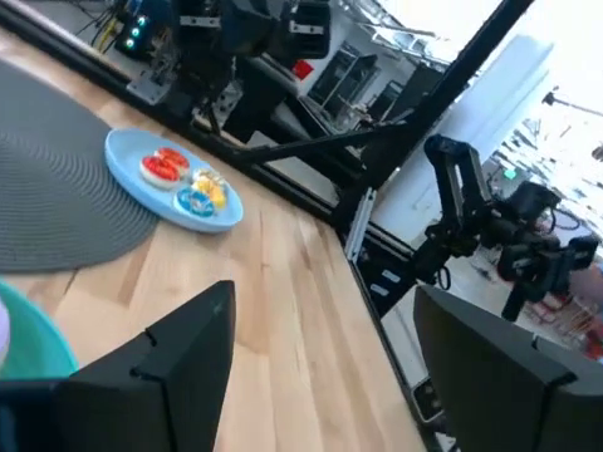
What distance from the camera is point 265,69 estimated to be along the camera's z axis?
0.86 metres

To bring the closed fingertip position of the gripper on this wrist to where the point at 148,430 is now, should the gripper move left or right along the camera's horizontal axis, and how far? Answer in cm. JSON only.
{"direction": "left", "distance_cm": 2.8}

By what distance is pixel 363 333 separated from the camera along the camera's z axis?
21.06 inches

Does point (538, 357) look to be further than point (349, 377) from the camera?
No

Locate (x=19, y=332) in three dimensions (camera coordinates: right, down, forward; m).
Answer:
(-0.154, 0.058, 0.216)

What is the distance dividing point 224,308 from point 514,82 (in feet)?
9.94

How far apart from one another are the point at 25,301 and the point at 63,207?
13.7cm

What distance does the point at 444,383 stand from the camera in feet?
0.30

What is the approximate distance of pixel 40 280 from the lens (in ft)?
0.89

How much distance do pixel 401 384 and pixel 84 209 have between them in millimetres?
394

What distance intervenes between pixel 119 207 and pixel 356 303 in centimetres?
35.2

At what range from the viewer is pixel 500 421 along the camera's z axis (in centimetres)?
7.2

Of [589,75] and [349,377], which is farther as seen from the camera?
[589,75]

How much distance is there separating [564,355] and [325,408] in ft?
1.08

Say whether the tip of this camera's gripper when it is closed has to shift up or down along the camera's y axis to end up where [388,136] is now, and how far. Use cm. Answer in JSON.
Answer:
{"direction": "up", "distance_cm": 18.0}

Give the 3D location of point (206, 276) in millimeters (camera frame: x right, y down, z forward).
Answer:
(-95, 51, 403)

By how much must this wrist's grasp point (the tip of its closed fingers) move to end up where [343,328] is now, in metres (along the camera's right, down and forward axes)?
(0.044, 0.107, 0.397)

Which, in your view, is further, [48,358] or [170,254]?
[170,254]

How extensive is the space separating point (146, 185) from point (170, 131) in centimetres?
22.5

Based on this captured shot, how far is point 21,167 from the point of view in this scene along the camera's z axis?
1.132 feet

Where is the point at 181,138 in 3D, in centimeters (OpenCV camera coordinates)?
(-19.5, -14.2, 65.8)

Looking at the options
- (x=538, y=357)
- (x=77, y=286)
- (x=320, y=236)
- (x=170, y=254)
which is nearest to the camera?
(x=538, y=357)

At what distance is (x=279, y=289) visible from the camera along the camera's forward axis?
479 mm

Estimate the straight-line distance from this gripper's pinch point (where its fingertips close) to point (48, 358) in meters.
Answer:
0.19

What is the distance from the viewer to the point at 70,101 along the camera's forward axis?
50.1 cm

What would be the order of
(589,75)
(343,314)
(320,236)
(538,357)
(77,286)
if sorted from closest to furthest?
(538,357) → (77,286) → (343,314) → (320,236) → (589,75)

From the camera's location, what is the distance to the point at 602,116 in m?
3.34
